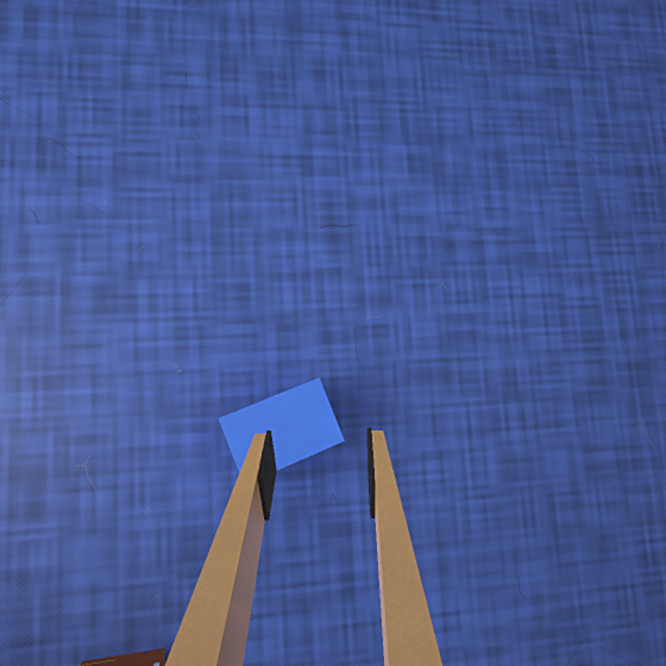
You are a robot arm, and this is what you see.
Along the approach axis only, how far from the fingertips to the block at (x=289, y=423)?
3.2 inches ahead.
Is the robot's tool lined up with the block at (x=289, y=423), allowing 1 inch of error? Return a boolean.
false
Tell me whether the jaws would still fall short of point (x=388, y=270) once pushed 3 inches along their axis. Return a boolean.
true
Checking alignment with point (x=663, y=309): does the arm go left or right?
Right!
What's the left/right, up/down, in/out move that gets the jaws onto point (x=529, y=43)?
To get to point (x=529, y=43): 5.0 inches right, 3.6 inches up and 11.4 inches forward.
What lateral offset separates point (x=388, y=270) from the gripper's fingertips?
Close to 1.3 inches right.
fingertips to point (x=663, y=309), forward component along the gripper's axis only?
Roughly 7.6 inches ahead of the tips.
